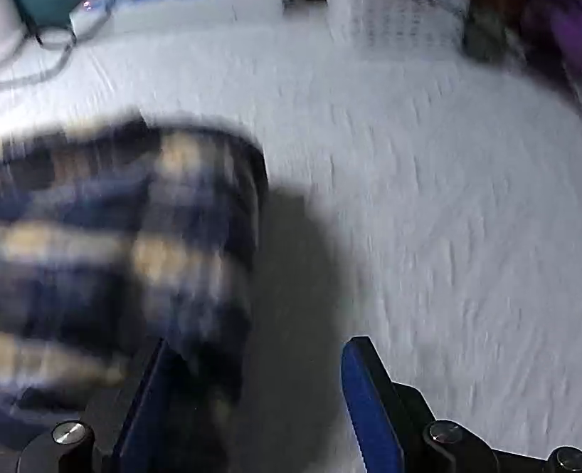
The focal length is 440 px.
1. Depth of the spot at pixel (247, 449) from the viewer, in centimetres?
~13.3 cm
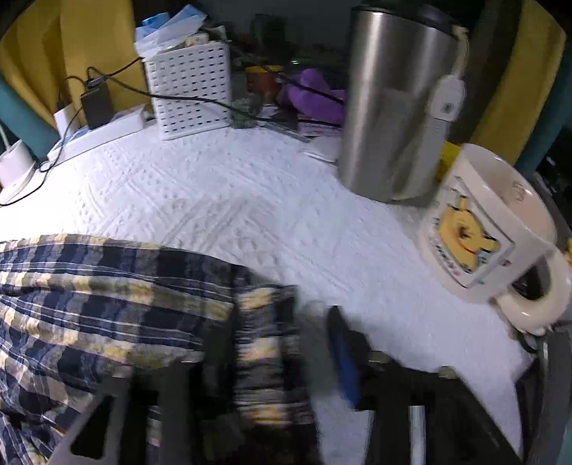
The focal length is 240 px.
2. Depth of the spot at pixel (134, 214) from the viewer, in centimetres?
~17.4 cm
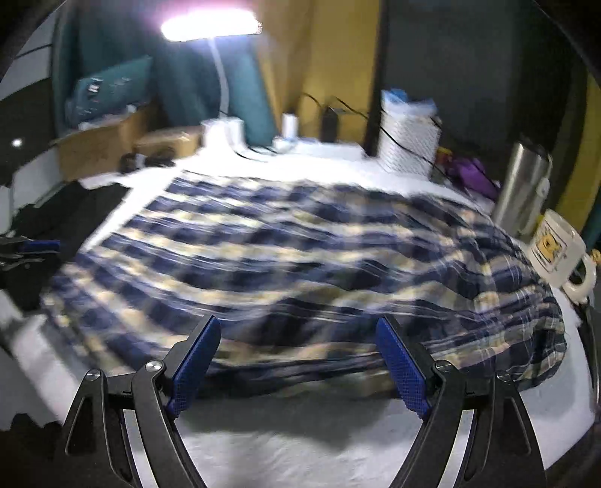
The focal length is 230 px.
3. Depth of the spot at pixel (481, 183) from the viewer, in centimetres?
~32.7 cm
